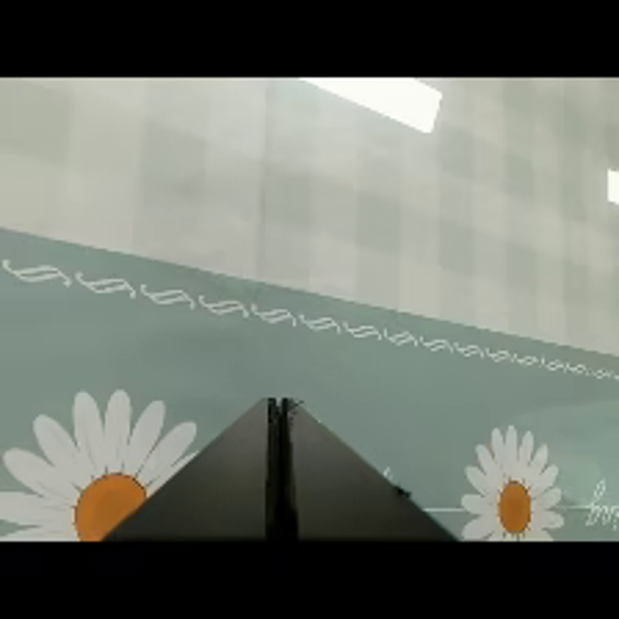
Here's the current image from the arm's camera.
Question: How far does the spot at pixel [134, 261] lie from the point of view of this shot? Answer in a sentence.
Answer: The distance between the lens and the spot at pixel [134, 261] is 0.349 m.

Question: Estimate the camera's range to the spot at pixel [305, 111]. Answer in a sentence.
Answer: Looking through the camera, the spot at pixel [305, 111] is about 0.431 m away.

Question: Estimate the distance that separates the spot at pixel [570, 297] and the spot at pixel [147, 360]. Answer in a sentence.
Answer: In the real scene, the spot at pixel [570, 297] and the spot at pixel [147, 360] are separated by 0.392 m, point to point.

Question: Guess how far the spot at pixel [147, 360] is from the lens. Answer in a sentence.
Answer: The picture puts the spot at pixel [147, 360] at a depth of 0.346 m.

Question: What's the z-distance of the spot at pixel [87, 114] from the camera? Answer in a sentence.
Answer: The distance between the lens and the spot at pixel [87, 114] is 0.345 m.

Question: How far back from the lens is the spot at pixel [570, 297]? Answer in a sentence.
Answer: Seen from the camera, the spot at pixel [570, 297] lies at a depth of 0.573 m.

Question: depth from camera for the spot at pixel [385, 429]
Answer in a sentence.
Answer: From the viewpoint of this photo, the spot at pixel [385, 429] is 0.433 m away.

